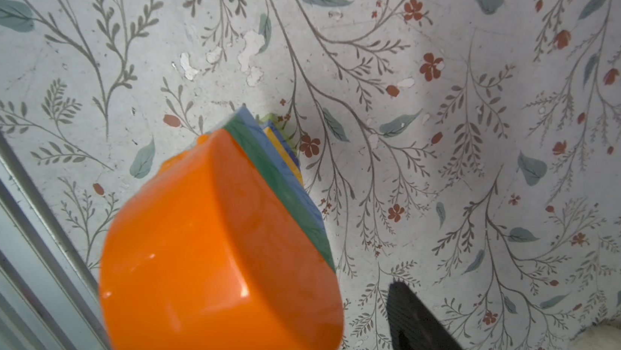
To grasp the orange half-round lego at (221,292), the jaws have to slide left.
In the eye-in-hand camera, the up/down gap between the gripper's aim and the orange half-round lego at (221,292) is 4.4cm up.
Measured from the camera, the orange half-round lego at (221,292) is 4.8cm away.
